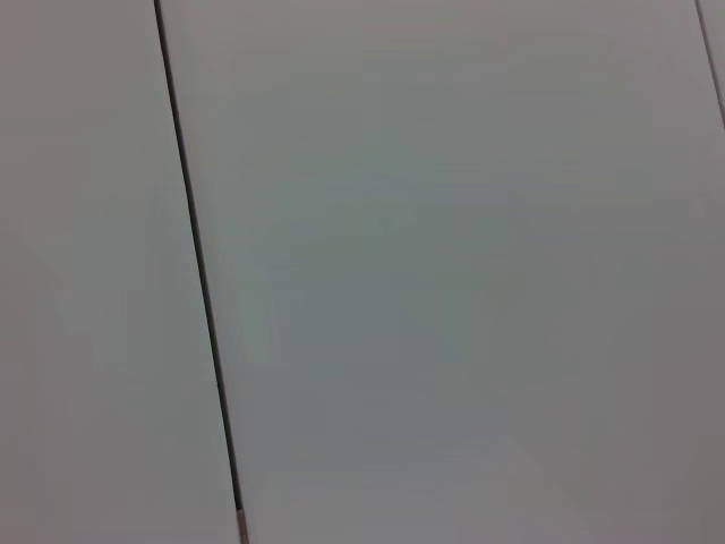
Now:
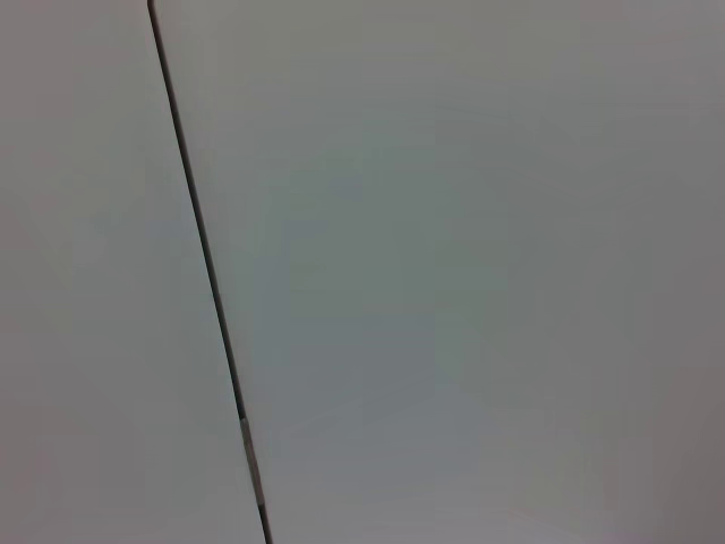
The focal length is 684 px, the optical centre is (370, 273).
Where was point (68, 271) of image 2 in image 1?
[81, 360]
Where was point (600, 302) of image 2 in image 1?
[600, 402]
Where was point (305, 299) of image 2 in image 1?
[307, 391]
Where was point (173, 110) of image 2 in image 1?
[191, 209]
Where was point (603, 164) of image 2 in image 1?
[601, 267]
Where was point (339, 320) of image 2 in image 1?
[339, 413]
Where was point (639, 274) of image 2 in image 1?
[638, 376]
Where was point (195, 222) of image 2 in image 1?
[205, 314]
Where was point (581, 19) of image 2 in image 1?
[580, 131]
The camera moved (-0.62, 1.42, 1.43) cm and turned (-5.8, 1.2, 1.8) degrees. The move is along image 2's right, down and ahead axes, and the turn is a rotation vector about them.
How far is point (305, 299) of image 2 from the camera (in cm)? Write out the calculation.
Same point in image 1: (307, 391)
Lens distortion: small
With the camera's turn undone = (307, 391) rotated by (5.8, -1.2, -1.8) degrees = (296, 323)
Disparity in y = 323 - 299 = 24 px
Pixels from centre = 323 - 273 = 50 px
Depth = (focal length * move down - pixels from centre * move ahead) / disparity = (684 * 1.42 - 50 * 1.43) / 24 = (971.28 - 71.5) / 24 = 899.78 / 24 = 37.5 cm
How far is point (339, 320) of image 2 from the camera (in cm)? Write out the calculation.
Same point in image 1: (339, 413)
Lens distortion: small
With the camera's turn undone = (339, 413) rotated by (5.8, -1.2, -1.8) degrees = (328, 343)
Disparity in y = 343 - 320 = 23 px
Pixels from centre = 343 - 273 = 70 px
Depth = (focal length * move down - pixels from centre * move ahead) / disparity = (684 * 1.42 - 70 * 1.43) / 23 = (971.28 - 100.1) / 23 = 871.18 / 23 = 37.9 cm
